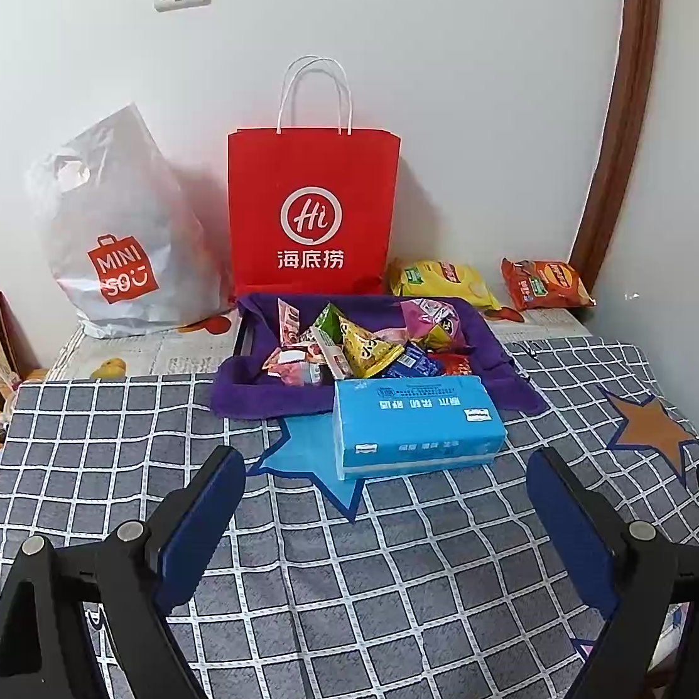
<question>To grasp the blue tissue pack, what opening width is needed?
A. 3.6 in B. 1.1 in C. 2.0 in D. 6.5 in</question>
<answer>A</answer>
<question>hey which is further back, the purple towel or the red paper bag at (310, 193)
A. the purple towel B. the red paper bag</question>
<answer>B</answer>
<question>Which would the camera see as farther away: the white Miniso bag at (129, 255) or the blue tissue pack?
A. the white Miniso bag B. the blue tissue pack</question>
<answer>A</answer>
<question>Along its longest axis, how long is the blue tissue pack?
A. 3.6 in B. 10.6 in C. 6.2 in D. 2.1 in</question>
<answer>C</answer>
